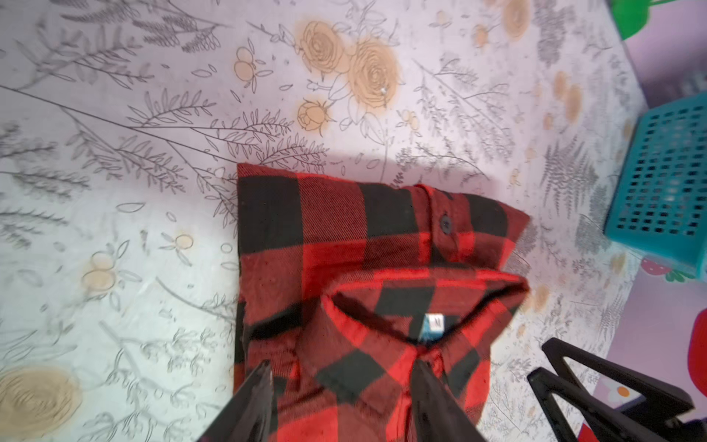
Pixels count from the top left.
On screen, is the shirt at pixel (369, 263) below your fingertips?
no
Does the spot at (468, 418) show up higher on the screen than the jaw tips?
no
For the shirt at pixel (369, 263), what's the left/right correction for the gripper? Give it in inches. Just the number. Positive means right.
0.7
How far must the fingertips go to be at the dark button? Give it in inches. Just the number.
4.8
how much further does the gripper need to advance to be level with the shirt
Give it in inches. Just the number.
2.8
